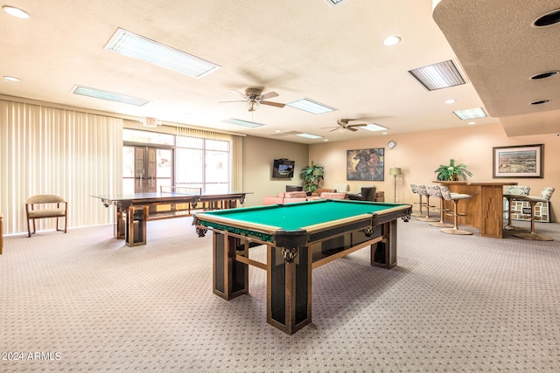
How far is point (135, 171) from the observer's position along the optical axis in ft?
23.9

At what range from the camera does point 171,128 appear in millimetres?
7770

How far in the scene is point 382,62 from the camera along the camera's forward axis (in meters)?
3.49

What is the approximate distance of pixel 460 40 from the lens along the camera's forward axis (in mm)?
1893

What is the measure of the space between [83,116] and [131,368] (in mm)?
6496

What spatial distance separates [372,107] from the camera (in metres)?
5.81

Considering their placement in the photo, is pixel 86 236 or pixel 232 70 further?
pixel 86 236

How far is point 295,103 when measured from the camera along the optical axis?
5.47 meters

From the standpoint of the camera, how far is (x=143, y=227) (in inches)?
176

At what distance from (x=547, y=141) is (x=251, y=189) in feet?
29.0

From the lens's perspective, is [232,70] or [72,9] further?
[232,70]

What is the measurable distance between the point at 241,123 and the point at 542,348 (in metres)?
7.10

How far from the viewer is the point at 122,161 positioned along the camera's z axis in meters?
6.73

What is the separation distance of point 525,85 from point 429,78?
145cm

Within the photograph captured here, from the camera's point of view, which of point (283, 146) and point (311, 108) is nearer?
point (311, 108)

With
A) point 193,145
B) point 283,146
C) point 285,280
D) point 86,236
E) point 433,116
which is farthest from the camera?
point 283,146

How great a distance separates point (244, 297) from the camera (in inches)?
98.9

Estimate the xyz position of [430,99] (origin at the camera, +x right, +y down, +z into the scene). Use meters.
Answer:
(3.00, -1.75, 5.15)

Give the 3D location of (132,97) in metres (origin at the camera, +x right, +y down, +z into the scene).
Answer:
(-2.92, -1.77, 5.11)

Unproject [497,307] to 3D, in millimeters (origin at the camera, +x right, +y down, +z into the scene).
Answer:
(1923, 1076, 2281)

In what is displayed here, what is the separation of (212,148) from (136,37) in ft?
19.9

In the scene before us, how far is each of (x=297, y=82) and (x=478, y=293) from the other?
3661mm

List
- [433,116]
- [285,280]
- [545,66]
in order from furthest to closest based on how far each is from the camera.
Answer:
[433,116], [545,66], [285,280]
